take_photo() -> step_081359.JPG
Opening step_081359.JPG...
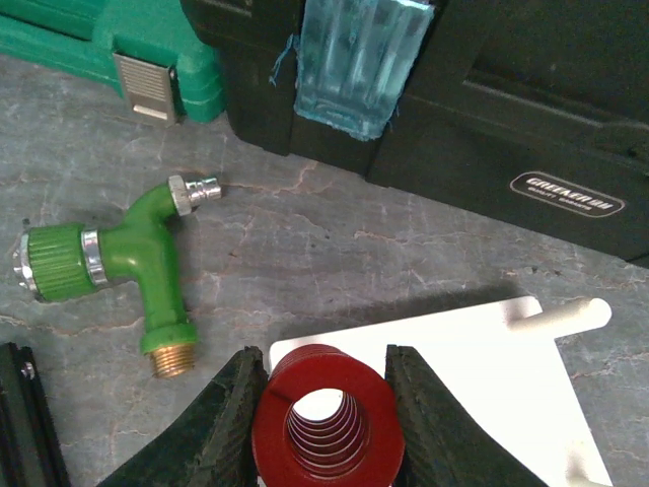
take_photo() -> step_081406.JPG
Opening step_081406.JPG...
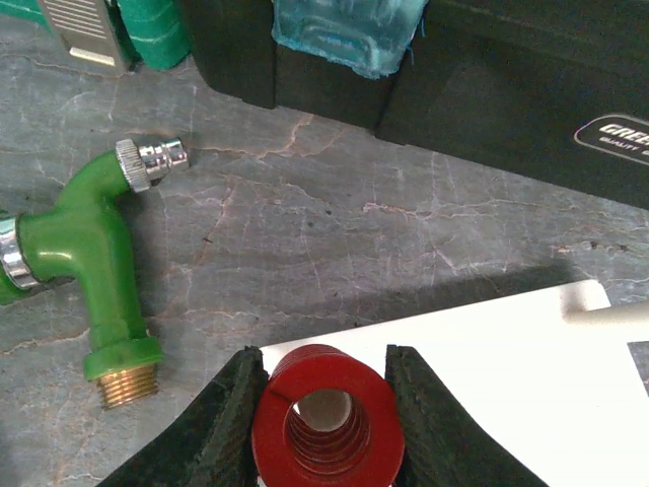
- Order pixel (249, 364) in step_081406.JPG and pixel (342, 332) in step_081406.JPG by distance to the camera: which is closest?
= pixel (249, 364) in step_081406.JPG
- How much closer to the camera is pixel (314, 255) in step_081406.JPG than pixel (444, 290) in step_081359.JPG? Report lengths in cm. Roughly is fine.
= 6
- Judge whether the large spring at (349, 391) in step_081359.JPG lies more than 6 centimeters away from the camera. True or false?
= true
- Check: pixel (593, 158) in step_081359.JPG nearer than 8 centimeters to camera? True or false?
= false
